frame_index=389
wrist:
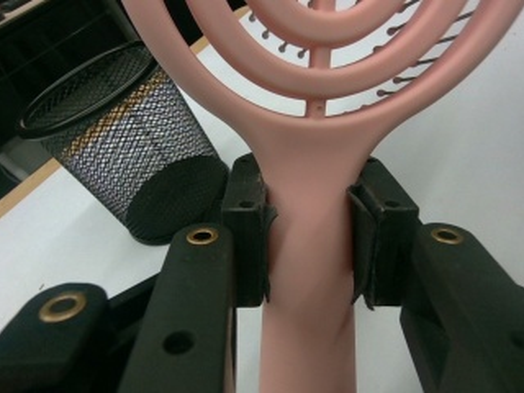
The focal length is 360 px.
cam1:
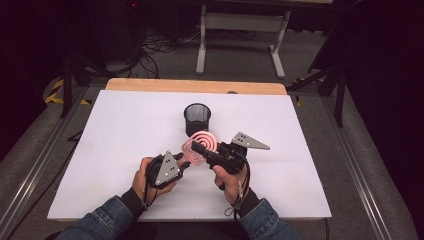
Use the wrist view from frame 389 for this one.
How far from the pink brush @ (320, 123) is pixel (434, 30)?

30 mm

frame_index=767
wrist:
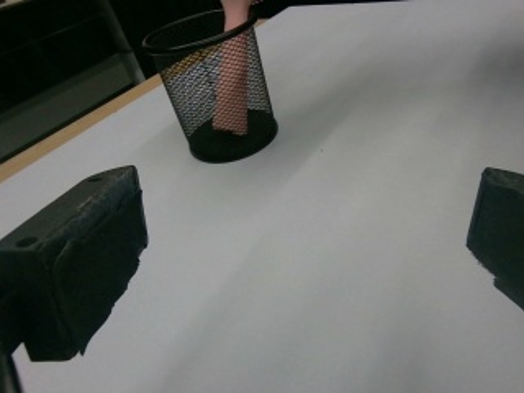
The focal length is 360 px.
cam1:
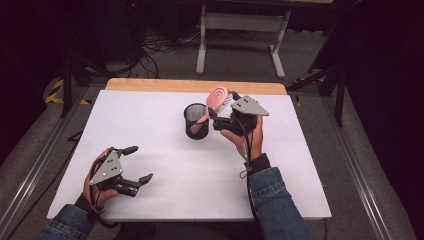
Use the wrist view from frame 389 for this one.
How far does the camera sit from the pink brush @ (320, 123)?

80 mm

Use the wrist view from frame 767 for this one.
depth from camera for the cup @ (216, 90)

268 mm

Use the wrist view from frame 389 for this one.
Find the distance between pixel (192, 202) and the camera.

223 mm

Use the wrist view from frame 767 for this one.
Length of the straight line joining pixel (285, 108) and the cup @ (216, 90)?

102 mm

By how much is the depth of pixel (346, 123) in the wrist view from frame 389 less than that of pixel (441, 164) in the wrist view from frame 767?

157 mm

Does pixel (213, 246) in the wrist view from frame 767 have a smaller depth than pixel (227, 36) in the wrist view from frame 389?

nope

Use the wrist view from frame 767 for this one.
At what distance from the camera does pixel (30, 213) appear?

308 mm

